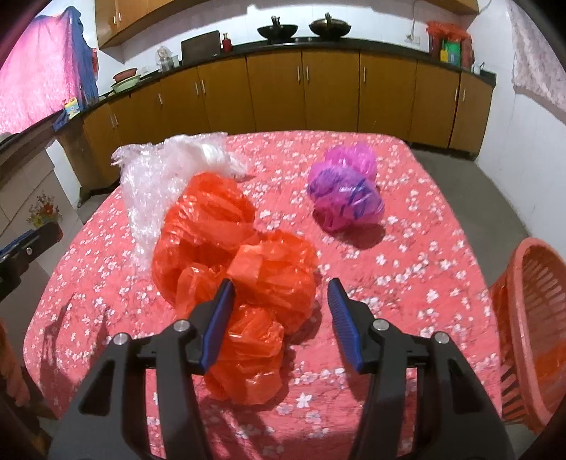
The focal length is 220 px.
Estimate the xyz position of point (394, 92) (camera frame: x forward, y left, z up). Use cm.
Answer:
(110.6, -76.2, 93.7)

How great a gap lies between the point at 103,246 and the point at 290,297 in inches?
10.36

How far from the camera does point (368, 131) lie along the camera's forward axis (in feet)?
4.496

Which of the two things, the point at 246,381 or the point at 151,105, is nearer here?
the point at 246,381

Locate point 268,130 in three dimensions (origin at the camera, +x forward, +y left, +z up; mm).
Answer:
(1496, 99, 754)

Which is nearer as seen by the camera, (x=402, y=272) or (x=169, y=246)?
(x=169, y=246)

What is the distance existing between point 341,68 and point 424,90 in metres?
0.608

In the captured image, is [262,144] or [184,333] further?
[262,144]

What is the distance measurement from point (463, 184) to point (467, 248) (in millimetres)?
1385

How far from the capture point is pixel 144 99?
1.329 meters

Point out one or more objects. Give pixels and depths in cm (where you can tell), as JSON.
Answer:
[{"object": "orange slatted basket", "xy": [530, 318]}, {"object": "bunched orange plastic bag", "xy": [247, 255], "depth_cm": 11.1}]

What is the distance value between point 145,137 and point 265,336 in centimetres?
218.8

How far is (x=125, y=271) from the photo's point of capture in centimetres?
18.3

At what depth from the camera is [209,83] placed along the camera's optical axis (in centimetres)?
124.8

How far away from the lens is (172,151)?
0.681 feet

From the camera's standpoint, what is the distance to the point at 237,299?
107 mm

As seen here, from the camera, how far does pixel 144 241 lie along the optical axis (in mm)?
152

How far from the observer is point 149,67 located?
1487 millimetres
